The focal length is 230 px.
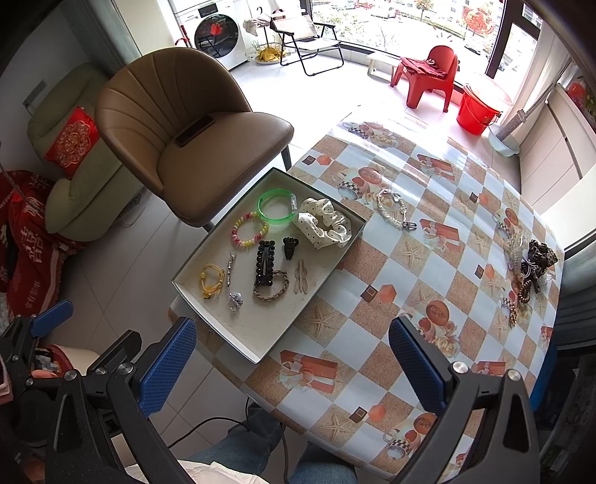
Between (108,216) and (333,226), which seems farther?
(108,216)

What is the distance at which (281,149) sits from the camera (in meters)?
0.695

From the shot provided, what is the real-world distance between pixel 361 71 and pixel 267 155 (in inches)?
67.77

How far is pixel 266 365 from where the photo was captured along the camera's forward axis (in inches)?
13.26

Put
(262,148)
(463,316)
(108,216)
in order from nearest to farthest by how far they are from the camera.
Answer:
1. (463,316)
2. (262,148)
3. (108,216)

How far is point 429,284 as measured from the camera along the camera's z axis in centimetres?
35.2

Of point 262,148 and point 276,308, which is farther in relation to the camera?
point 262,148

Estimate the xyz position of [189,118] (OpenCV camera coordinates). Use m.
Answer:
(-0.422, -0.559, 0.755)

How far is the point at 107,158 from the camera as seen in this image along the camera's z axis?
2.689ft

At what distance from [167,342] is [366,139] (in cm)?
54.8

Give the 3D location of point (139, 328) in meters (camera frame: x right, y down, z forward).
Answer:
(-0.792, 0.382, 0.957)

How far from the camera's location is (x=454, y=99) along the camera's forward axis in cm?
124.1

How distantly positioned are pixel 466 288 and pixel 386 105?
20.30 inches

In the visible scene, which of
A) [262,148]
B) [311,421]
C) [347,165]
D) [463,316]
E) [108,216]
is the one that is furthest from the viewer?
[108,216]

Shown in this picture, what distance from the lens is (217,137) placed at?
0.700 meters

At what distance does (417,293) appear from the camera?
0.351 m

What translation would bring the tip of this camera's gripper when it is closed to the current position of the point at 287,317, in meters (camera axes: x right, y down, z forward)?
(-0.008, 0.064, 0.229)

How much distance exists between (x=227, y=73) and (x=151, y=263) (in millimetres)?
985

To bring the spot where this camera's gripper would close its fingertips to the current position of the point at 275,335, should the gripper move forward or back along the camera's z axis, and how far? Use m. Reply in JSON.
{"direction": "forward", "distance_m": 0.222}

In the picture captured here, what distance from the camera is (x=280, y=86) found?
1.484 m

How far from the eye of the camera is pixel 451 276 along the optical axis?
35.1 cm

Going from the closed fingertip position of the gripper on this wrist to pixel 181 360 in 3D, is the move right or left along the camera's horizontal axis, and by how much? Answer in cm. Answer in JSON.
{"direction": "left", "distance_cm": 5.6}

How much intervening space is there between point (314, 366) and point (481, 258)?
39.3 cm

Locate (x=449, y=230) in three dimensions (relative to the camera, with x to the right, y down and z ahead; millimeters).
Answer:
(314, -48, 380)

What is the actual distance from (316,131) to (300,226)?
1.141 meters

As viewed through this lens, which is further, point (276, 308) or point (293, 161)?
point (293, 161)

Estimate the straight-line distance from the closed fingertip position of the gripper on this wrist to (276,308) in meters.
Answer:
0.242
